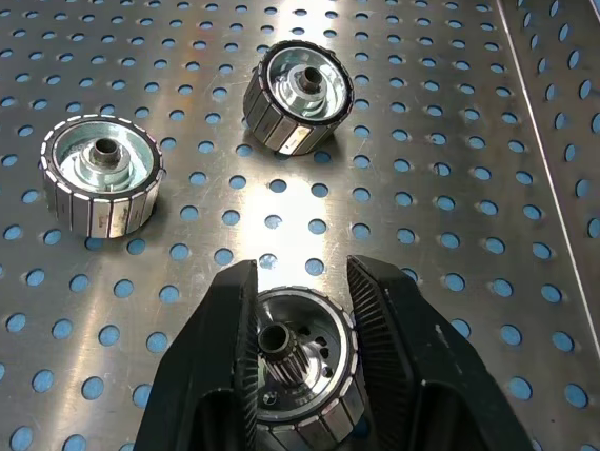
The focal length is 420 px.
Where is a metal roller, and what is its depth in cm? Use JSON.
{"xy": [100, 160], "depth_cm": 13.1}
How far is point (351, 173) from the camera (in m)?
0.163
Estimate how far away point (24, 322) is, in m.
0.131
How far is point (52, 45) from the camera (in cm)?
19.4
